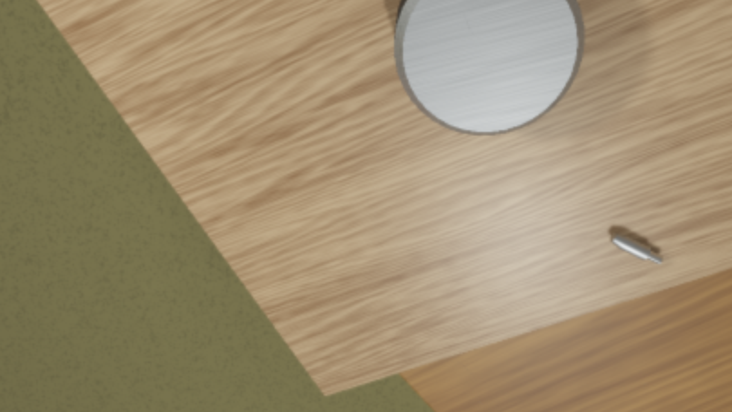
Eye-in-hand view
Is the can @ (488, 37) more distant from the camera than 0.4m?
nope

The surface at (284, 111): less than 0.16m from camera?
nope

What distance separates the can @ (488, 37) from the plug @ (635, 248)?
approx. 0.163m

